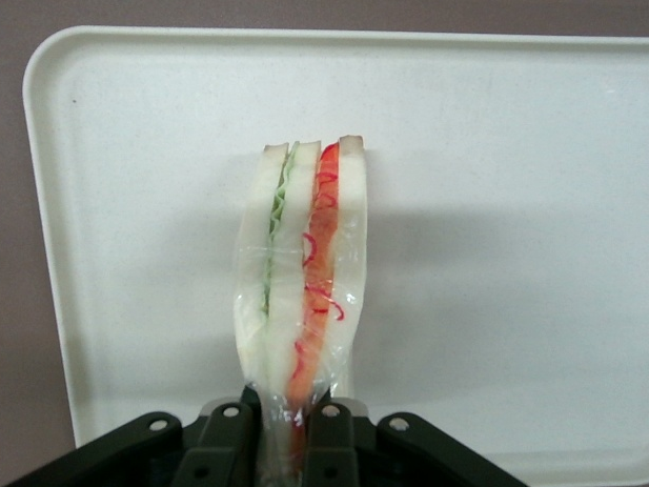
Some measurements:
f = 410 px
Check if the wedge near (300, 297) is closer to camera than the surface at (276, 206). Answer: yes
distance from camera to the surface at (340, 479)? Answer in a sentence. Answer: It's 3.3 in away.
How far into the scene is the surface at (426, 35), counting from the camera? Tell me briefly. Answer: 8.1 in from the camera.
